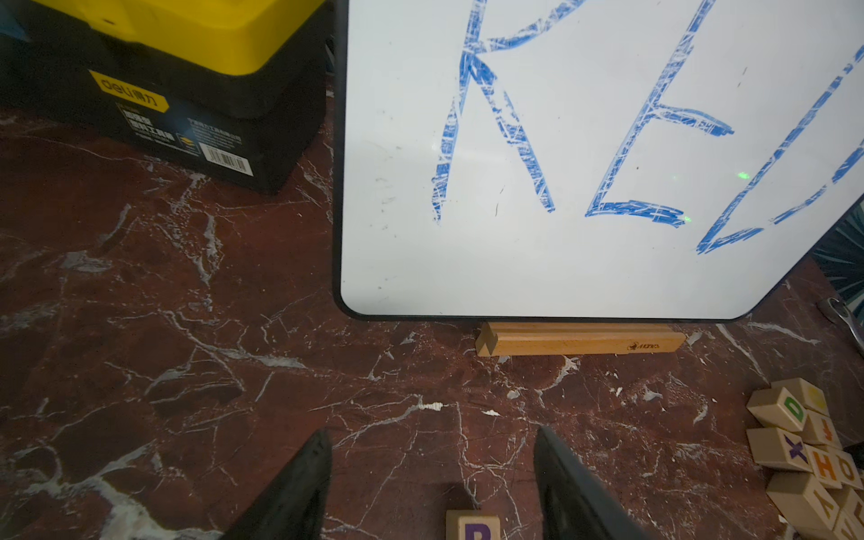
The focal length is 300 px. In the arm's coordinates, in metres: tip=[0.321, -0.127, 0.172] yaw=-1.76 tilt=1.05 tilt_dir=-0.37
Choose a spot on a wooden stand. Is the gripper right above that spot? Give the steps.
Wooden stand: at (505, 338)
Spot straight below the gripper: (369, 456)
Offset right in the picture ≈ 0.087 m
Offset up in the picture ≈ 0.072 m
Picture right, in the arm's axes = (cos(yaw), sin(yaw)) = (cos(-1.76), sin(-1.76)) = (-0.188, -0.982)
Picture up, in the arm's axes = (-sin(yaw), cos(yaw)) = (0.982, -0.188)
Move = offset right × picture right + offset up × picture up = 0.087 × (-0.188, -0.982) + 0.072 × (0.982, -0.188) = (0.054, -0.099) m
Target = tip + move = (0.321, -0.127) + (0.054, -0.099) = (0.375, -0.226) m
Length of the move = √(0.054² + (-0.099)²) = 0.113 m
Lined up (within 0.02 m)? 0.113 ≥ 0.02, so no
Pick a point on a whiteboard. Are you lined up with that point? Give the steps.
Whiteboard: at (592, 158)
Spot straight below the gripper: (369, 456)
Offset right in the picture ≈ 0.099 m
Offset up in the picture ≈ 0.143 m
Picture right, in the arm's axes = (cos(yaw), sin(yaw)) = (cos(-1.76), sin(-1.76)) = (-0.188, -0.982)
Picture up, in the arm's axes = (-sin(yaw), cos(yaw)) = (0.982, -0.188)
Move = offset right × picture right + offset up × picture up = 0.099 × (-0.188, -0.982) + 0.143 × (0.982, -0.188) = (0.122, -0.124) m
Target = tip + move = (0.321, -0.127) + (0.122, -0.124) = (0.443, -0.251) m
Length of the move = √(0.122² + (-0.124)²) = 0.174 m
Lined up (within 0.02 m)? 0.174 ≥ 0.02, so no
